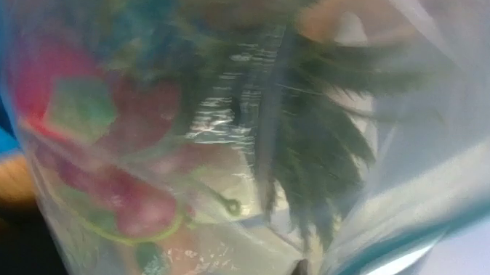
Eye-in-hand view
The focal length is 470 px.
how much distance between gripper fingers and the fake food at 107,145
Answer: It's 5.2 inches.
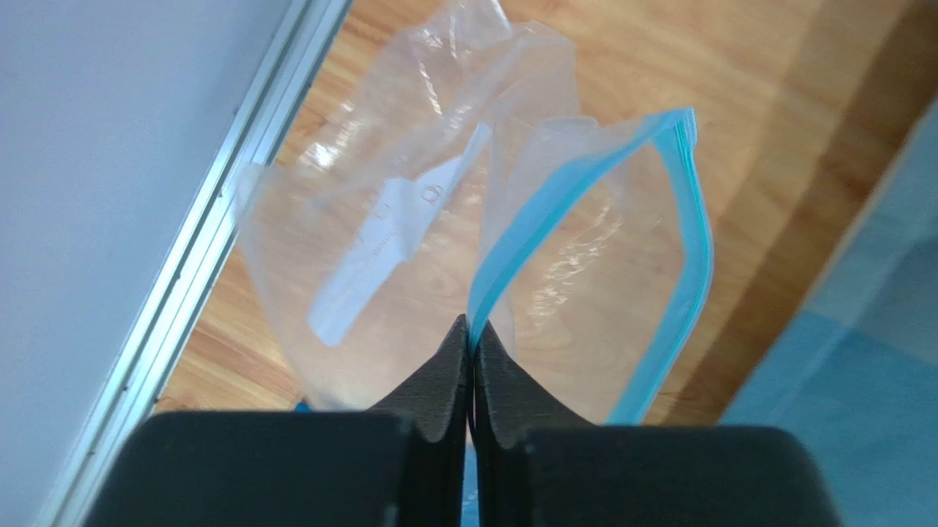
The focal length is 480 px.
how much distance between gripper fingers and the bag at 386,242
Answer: It's 7.7 inches.
